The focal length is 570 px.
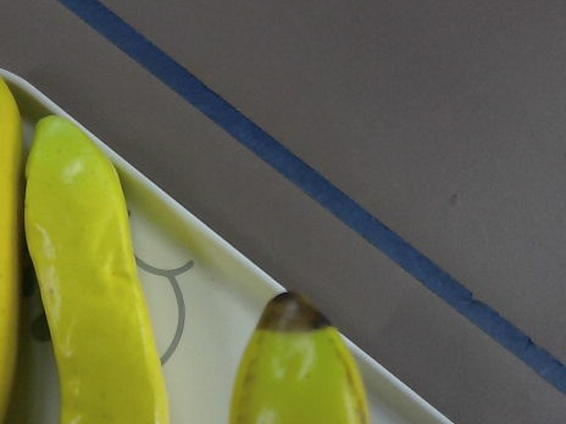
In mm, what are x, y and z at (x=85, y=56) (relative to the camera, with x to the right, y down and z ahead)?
(-74, -58, 211)

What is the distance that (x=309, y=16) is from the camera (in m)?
0.236

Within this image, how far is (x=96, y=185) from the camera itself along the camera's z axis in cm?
17.4

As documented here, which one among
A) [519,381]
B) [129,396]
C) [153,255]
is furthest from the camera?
[519,381]

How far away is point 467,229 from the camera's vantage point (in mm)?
236

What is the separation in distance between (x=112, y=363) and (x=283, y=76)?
0.129 meters

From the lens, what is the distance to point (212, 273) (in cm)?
20.6

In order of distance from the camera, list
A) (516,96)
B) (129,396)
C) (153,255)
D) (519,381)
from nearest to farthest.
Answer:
(129,396), (153,255), (519,381), (516,96)

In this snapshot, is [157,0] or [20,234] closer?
[20,234]

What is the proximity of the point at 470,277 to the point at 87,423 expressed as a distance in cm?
15.5

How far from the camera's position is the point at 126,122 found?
0.210 metres

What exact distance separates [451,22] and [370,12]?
38mm

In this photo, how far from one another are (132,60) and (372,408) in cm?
15.9

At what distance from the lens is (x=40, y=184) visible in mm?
170

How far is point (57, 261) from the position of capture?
0.543 ft

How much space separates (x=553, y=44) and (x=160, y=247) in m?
0.197

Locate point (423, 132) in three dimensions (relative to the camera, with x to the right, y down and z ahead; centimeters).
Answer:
(5.8, -3.3, 23.9)

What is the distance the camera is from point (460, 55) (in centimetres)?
25.0

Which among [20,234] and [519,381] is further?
[519,381]

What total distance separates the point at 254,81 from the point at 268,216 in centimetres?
5.4

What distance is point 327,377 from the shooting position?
12.8cm

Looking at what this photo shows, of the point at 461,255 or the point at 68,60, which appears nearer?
the point at 68,60

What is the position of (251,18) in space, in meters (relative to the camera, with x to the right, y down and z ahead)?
(-0.013, -0.078, 0.229)
